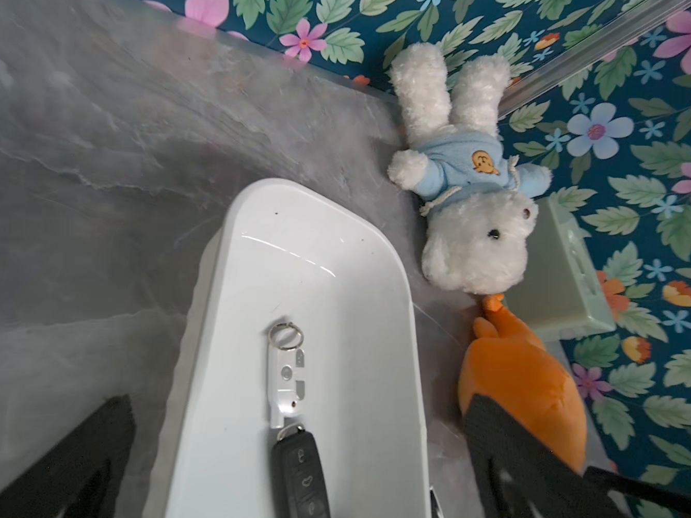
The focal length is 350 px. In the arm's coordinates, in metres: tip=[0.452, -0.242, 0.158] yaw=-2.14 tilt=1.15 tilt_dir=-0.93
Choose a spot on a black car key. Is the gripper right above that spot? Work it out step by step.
Black car key: at (300, 497)
Where the gripper would land: (148, 429)
Error right in the image ≈ 0.087 m
Error up in the image ≈ -0.031 m
Image right, in the arm's axes = (cos(yaw), sin(yaw)) = (cos(-2.14), sin(-2.14)) = (-0.539, -0.842)
Image up, in the arm's axes = (-sin(yaw), cos(yaw)) = (0.842, -0.539)
Move = error right × image right + error up × image up = 0.087 × (-0.539, -0.842) + (-0.031) × (0.842, -0.539) = (-0.073, -0.057) m
New position = tip + move = (0.452, -0.242) + (-0.073, -0.057) = (0.379, -0.299) m
Distance to move = √((-0.073)² + (-0.057)²) = 0.093 m
Lined up (within 0.02 m)? 0.093 ≥ 0.02, so no
